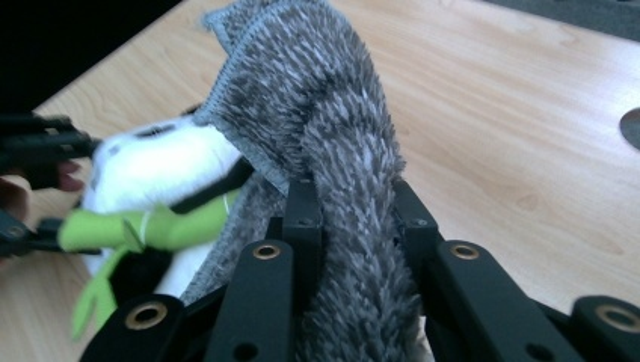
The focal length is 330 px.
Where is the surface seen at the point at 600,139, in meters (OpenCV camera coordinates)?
(0.212, -0.031, 0.246)

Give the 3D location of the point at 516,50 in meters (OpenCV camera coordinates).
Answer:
(0.185, -0.122, 0.305)

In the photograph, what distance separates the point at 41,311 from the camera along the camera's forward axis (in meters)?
0.272

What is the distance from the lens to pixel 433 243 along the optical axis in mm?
77

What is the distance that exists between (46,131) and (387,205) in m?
0.270

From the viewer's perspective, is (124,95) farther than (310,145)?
Yes

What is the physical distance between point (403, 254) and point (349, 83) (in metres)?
0.050

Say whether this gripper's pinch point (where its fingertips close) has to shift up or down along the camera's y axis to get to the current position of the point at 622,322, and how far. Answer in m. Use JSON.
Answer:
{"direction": "down", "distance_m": 0.017}

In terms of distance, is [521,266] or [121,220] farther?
[521,266]

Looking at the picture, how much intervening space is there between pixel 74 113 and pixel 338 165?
44.0 cm

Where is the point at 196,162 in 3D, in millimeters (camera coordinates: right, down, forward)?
(-72, -11, 192)

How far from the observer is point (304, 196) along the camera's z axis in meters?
0.089

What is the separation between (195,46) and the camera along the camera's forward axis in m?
0.414

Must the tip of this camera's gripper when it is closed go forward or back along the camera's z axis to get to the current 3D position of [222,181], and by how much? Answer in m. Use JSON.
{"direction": "forward", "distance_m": 0.071}

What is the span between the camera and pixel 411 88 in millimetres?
308

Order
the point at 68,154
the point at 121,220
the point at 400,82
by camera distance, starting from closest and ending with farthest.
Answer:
the point at 121,220 < the point at 68,154 < the point at 400,82

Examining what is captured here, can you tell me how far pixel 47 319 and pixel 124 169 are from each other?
0.183 metres

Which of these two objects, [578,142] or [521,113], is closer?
[578,142]

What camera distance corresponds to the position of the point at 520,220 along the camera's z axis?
22.9 centimetres

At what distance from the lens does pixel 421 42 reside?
335 millimetres

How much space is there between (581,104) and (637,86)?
0.044m

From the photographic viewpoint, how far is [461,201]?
9.62 inches

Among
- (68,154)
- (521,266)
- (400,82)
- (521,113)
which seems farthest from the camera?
(400,82)

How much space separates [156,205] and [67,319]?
0.580 ft

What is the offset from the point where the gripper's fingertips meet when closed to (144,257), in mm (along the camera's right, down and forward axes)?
(-91, 29, 41)

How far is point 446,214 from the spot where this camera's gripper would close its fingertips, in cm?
15.6

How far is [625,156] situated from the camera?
9.29 inches
